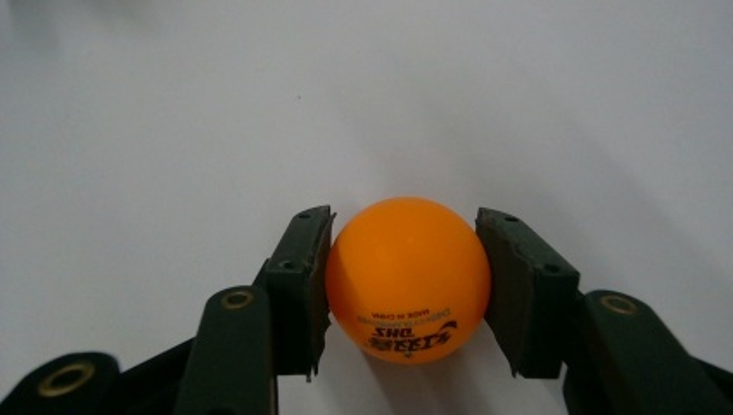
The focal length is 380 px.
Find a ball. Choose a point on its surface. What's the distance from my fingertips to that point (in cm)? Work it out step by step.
Where the fingertips would meet: at (395, 229), depth ≈ 11.2 cm
Ball: at (408, 272), depth ≈ 6.3 cm
Forward = object depth − fingertip depth = 6.3 − 11.2 = -4.9 cm
Right of the fingertips ≈ -0.2 cm
Down from the fingertips ≈ 0.4 cm
Total distance = √(forward² + right² + down²) = √((-4.9)² + (-0.2)² + 0.4²) = 4.9 cm
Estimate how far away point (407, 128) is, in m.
0.142
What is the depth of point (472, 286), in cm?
7.0
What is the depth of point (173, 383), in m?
0.061
